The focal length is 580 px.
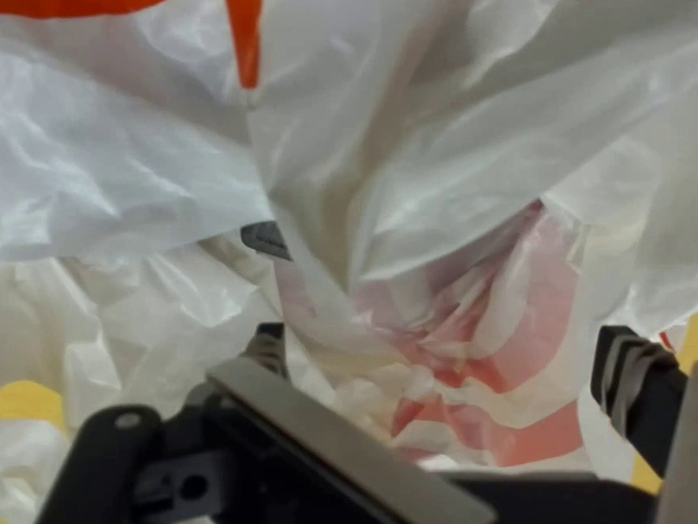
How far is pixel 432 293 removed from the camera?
32.1 cm

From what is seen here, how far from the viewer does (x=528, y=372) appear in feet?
0.948

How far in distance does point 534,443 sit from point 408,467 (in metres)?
0.219

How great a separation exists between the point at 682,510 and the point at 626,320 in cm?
13.1

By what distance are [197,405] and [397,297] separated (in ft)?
0.711

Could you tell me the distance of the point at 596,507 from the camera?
0.294 ft

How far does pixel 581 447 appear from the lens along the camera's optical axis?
0.275 m

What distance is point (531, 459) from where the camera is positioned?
0.280 meters

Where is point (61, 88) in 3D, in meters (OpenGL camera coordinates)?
(-0.072, 0.043, -0.143)

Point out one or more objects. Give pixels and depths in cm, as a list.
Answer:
- block (266,239): 24.1 cm
- bag (62,149): 15.3 cm

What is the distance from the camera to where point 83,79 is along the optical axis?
0.142 meters

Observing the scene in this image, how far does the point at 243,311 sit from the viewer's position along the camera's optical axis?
252 millimetres

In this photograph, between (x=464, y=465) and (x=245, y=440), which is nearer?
(x=245, y=440)

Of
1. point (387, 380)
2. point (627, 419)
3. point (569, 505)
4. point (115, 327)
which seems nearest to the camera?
point (569, 505)

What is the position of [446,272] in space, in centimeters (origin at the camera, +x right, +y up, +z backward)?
(5.2, -0.6, -31.2)

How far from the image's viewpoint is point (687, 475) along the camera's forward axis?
0.088 metres

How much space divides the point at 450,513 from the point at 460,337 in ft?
0.827

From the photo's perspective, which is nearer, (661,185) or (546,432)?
(661,185)
